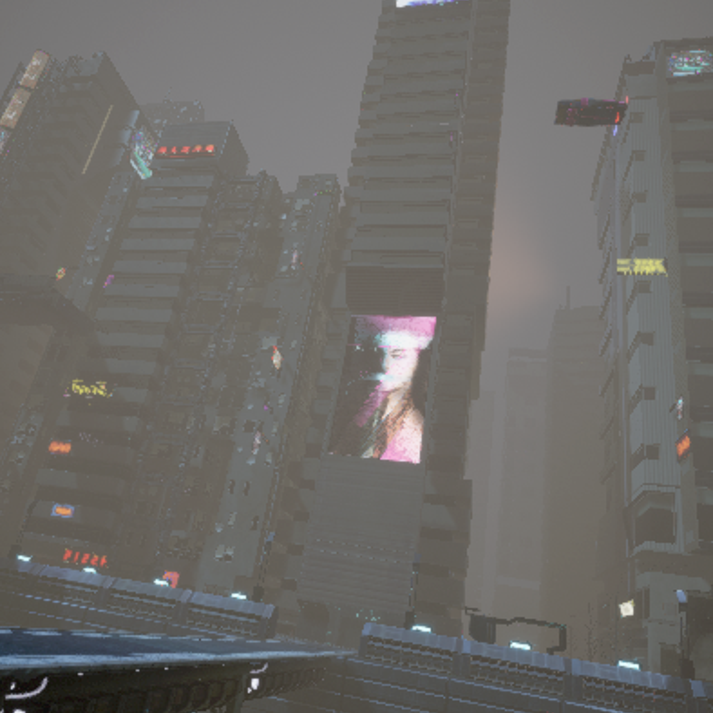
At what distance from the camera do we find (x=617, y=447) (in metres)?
65.4

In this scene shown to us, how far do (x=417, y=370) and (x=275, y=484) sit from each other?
1110 inches

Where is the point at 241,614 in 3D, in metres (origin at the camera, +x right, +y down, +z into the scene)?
(-7.45, 16.60, 36.09)

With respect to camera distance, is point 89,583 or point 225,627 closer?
point 225,627

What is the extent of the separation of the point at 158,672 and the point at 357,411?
58.6m

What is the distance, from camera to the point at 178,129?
237 ft

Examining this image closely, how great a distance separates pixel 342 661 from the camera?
3335 cm

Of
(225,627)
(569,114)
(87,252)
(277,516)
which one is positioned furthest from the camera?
(87,252)

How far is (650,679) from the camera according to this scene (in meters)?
31.2

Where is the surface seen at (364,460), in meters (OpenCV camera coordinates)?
(0.60, 9.20, 50.35)

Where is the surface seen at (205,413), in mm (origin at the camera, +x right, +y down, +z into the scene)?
(-15218, 5786, 57018)

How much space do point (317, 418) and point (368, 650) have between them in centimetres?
2604

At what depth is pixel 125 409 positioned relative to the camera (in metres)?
55.7

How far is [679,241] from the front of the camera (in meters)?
61.0

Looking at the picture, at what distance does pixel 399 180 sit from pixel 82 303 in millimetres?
37588

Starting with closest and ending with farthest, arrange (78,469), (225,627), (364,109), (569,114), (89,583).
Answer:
(225,627) → (89,583) → (569,114) → (78,469) → (364,109)

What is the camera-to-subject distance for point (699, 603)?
34.8 meters

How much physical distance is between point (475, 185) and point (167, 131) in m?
38.3

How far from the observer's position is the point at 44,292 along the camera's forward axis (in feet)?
187

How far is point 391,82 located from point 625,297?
1416 inches

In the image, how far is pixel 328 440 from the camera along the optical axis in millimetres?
51793

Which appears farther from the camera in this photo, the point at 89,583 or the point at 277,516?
the point at 277,516

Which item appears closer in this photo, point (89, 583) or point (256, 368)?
point (89, 583)
